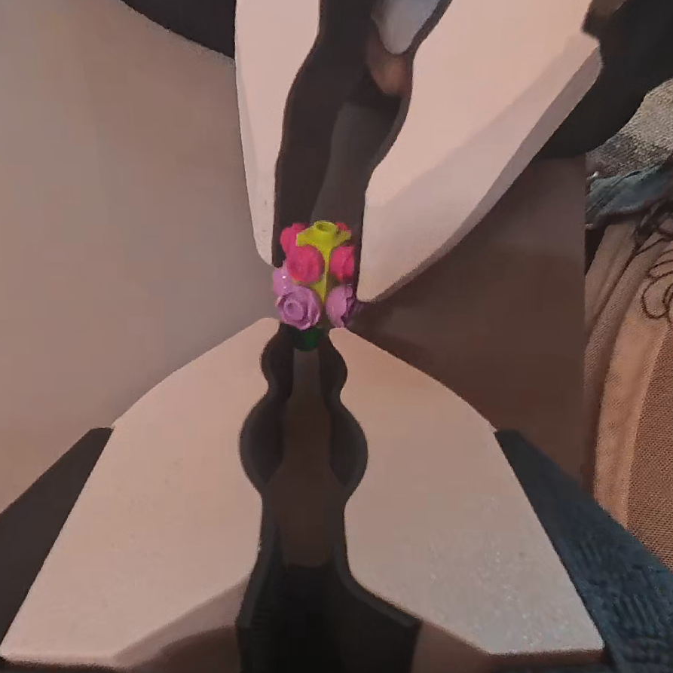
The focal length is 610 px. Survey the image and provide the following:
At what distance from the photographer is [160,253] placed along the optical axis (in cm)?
14.6

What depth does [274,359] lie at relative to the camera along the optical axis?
0.372ft

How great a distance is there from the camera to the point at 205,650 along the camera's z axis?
64 millimetres

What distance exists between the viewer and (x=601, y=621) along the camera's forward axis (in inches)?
2.59

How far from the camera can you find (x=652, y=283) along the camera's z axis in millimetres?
219

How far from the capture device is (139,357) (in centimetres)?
13.8

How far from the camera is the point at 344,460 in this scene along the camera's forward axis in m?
0.10

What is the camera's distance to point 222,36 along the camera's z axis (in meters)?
0.16
